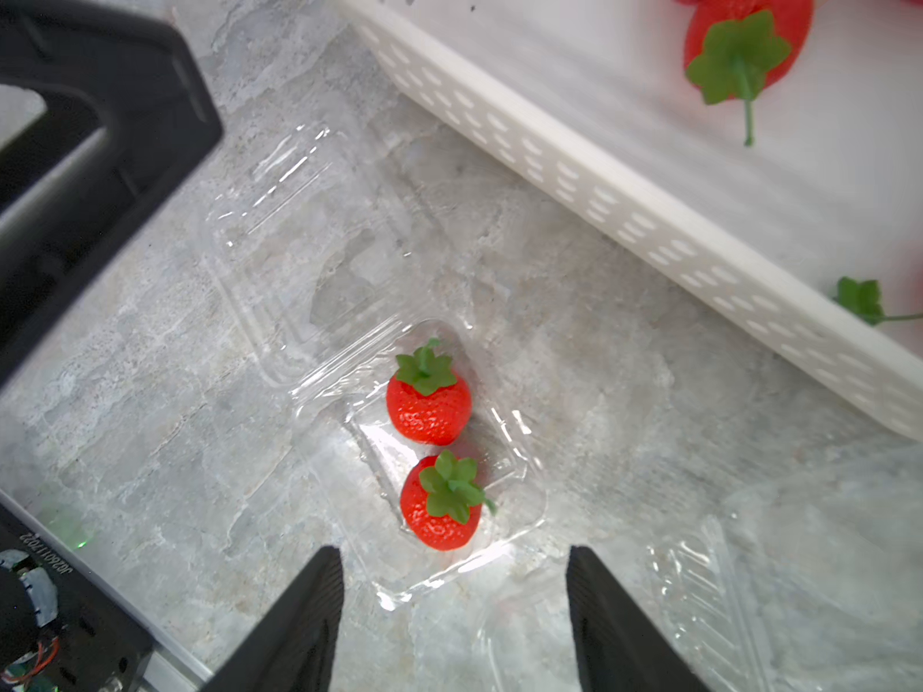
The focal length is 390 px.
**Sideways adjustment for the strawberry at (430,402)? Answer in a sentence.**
The left-right offset of the strawberry at (430,402) with respect to the end effector is 1.6cm left.

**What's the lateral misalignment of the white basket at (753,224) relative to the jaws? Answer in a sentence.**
With respect to the gripper tips, the lateral displacement of the white basket is 12.8cm right.

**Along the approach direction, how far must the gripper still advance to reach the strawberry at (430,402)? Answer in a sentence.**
Projected onto the approach axis, the distance from the fingertips to the strawberry at (430,402) comes to 8.5cm.

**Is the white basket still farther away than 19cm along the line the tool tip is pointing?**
No.

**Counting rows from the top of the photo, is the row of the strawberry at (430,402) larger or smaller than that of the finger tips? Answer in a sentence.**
The row number is smaller for the strawberry at (430,402).

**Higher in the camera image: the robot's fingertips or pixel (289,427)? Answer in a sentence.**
In the camera image, pixel (289,427) appears higher than the robot's fingertips.

